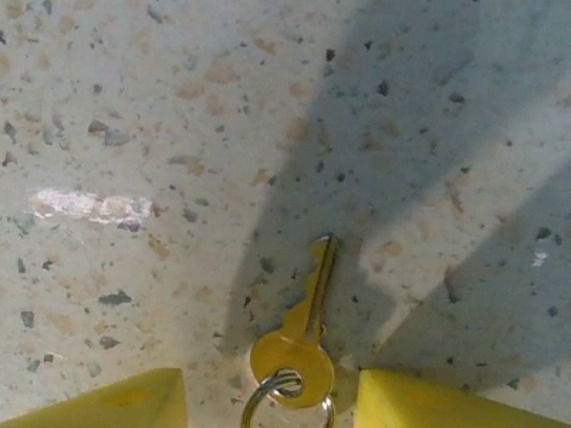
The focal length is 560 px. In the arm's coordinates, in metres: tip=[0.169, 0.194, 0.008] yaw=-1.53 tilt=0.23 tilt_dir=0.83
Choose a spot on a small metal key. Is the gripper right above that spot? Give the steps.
Small metal key: pixel (303, 320)
Where the gripper would land: (271, 395)
Offset right in the picture ≈ 0.006 m
Offset up in the picture ≈ 0.015 m
Picture right, in the arm's axes = (cos(yaw), sin(yaw)) = (cos(-1.53), sin(-1.53)) = (0.041, -0.999)
Picture up, in the arm's axes = (-sin(yaw), cos(yaw)) = (0.999, 0.041)
Move = offset right × picture right + offset up × picture up = 0.006 × (0.041, -0.999) + 0.015 × (0.999, 0.041) = (0.015, -0.005) m
New position = tip + move = (0.169, 0.194) + (0.015, -0.005) = (0.184, 0.189) m
Length of the move = √(0.015² + (-0.005)²) = 0.016 m
Lined up (within 0.02 m)? 0.016 < 0.02, so yes
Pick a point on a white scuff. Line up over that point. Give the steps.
White scuff: pixel (90, 208)
Where the gripper would land: (271, 395)
Offset right in the picture ≈ -0.029 m
Offset up in the picture ≈ 0.032 m
Picture right, in the arm's axes = (cos(yaw), sin(yaw)) = (cos(-1.53), sin(-1.53)) = (0.041, -0.999)
Picture up, in the arm's axes = (-sin(yaw), cos(yaw)) = (0.999, 0.041)
Move = offset right × picture right + offset up × picture up = -0.029 × (0.041, -0.999) + 0.032 × (0.999, 0.041) = (0.031, 0.030) m
New position = tip + move = (0.169, 0.194) + (0.031, 0.030) = (0.200, 0.224) m
Length of the move = √(0.031² + 0.030²) = 0.043 m
Lined up before the move (within 0.02 m)? 0.043 ≥ 0.02, so no
